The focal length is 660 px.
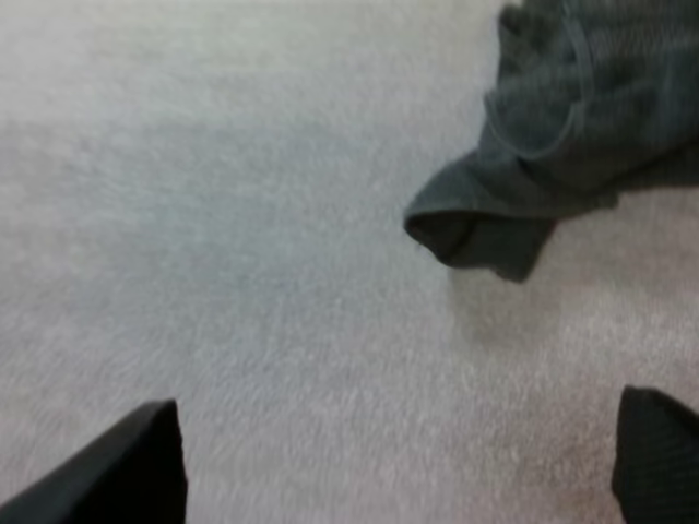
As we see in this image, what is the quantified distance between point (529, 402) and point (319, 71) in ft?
1.044

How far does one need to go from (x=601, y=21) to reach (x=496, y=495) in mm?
318

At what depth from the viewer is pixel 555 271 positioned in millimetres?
416

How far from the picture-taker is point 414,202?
0.427 metres

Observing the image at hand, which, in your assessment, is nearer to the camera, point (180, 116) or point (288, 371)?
point (288, 371)

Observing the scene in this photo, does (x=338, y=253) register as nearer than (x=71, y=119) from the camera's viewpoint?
Yes

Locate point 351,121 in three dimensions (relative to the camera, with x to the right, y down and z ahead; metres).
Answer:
(-0.005, -0.117, 0.516)

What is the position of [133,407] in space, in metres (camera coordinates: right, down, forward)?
(-0.154, 0.093, 0.460)

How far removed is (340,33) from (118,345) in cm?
30.9

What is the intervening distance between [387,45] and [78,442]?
0.378 meters

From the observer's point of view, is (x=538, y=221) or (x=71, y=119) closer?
(x=538, y=221)

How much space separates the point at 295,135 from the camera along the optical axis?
1.725 feet

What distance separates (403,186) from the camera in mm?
476

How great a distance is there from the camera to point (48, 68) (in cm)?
65.6

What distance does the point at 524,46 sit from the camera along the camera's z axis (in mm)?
475

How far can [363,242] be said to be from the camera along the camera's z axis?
1.525 ft

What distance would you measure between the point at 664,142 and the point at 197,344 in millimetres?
334

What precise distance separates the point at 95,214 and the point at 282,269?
0.606 feet

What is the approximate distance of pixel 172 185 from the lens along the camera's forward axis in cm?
54.1

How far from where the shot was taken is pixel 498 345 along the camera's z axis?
0.406 m

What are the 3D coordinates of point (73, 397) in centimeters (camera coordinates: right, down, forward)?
(-20.3, 9.0, 47.9)
